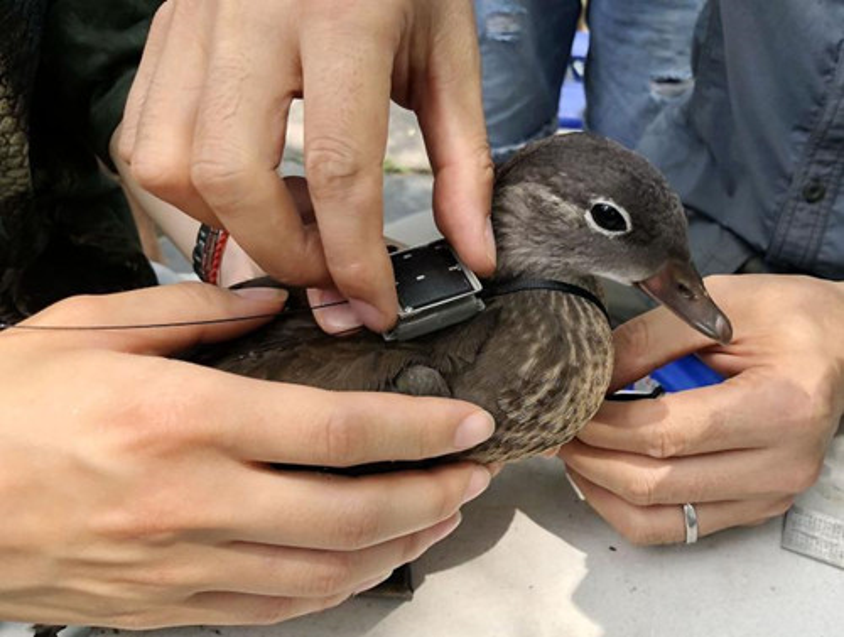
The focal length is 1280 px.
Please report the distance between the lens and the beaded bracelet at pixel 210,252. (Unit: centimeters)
42.9 cm

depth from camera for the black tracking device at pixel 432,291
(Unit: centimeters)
34.6 cm

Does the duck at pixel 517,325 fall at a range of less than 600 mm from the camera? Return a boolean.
true

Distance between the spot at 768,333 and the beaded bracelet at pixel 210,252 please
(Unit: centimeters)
18.3 cm

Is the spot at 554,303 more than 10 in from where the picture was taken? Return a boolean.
true

